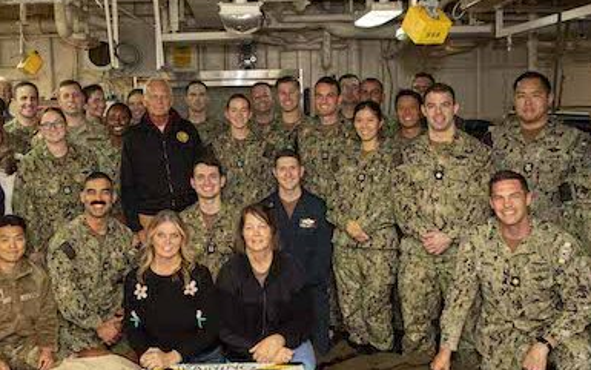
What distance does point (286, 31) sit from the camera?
7.97 meters

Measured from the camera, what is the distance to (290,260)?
3.61 metres

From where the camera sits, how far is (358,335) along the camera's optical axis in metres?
4.24

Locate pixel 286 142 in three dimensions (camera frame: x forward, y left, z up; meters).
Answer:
(4.88, 0.07, 0.33)

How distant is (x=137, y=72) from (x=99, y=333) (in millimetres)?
4521

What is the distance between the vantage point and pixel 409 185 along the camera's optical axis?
392 cm

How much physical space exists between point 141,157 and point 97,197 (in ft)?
2.50

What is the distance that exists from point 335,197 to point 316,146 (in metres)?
0.63

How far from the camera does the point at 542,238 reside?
330 cm

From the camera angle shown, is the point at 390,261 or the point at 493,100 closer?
the point at 390,261

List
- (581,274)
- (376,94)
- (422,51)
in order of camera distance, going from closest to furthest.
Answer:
(581,274), (376,94), (422,51)

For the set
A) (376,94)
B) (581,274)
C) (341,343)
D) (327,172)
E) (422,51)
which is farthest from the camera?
(422,51)

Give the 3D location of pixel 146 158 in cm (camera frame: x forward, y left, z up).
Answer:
(436, 103, 18)

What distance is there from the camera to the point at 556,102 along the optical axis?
625cm

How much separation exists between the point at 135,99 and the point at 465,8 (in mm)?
2980

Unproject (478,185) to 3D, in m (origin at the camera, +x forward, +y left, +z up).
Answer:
(3.83, -1.05, 0.00)

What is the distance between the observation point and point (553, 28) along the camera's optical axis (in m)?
6.67

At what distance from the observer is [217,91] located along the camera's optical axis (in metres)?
6.52

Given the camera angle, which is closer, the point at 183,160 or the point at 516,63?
the point at 183,160

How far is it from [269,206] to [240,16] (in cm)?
138

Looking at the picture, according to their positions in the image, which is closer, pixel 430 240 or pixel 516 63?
pixel 430 240

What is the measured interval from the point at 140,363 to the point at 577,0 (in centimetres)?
661

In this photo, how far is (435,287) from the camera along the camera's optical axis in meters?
3.93
